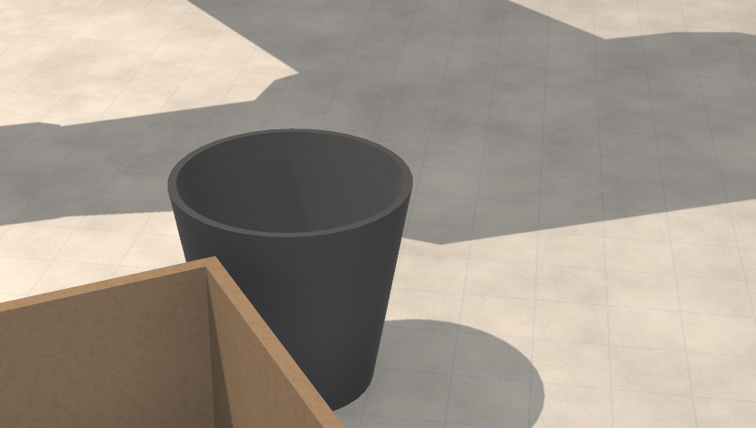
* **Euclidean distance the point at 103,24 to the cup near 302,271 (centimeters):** 47
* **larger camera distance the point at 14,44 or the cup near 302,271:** point at 14,44
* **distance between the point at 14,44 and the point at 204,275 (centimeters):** 45
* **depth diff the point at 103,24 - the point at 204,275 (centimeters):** 43
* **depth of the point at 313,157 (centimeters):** 50
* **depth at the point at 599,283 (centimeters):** 56
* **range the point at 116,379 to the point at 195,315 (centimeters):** 3
